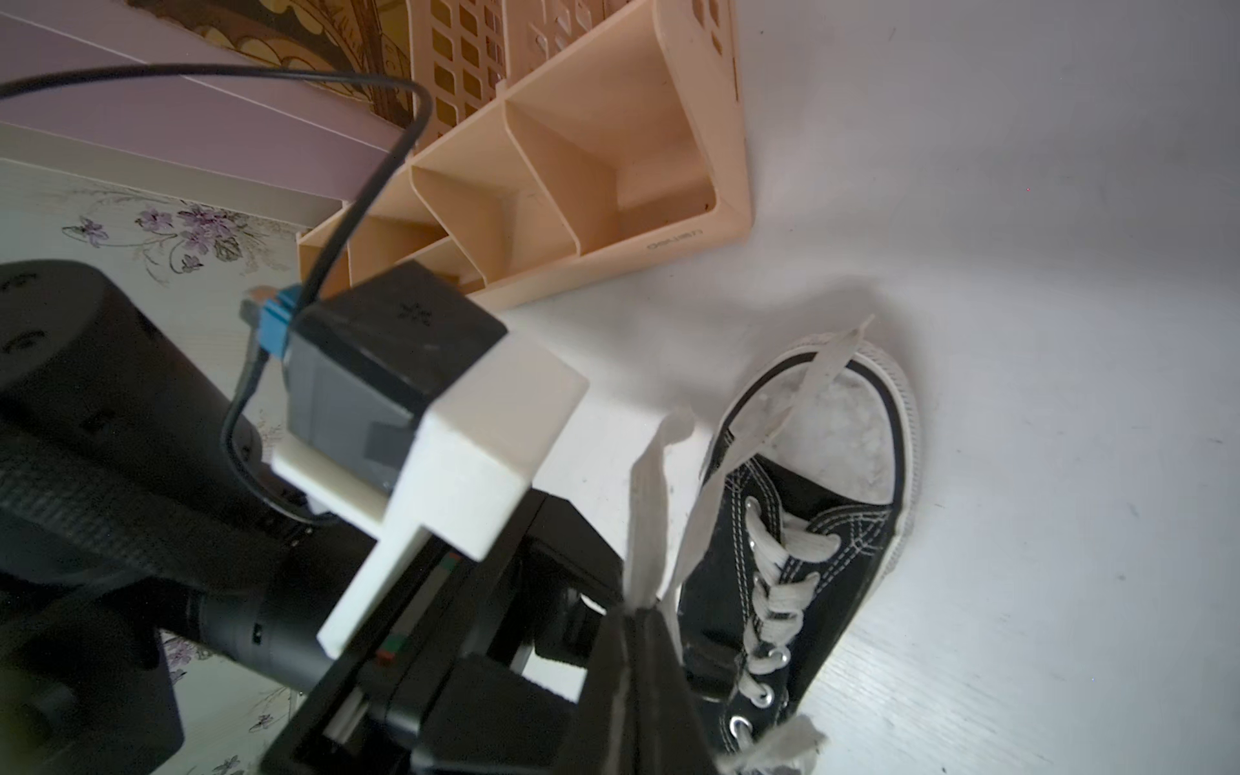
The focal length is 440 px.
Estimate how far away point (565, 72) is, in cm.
18.9
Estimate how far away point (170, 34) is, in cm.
19.5
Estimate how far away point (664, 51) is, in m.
0.161
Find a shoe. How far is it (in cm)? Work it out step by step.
Pixel: (816, 504)
Opposite edges: (761, 738), (838, 334)
Size in pixels = √((838 - 761)² + (738 - 334)²) = 411 px
Actual size ≈ 15.6 cm
Depth = focal length · actual size / size in pixels = 440 · 15.6 / 411 = 16.7 cm
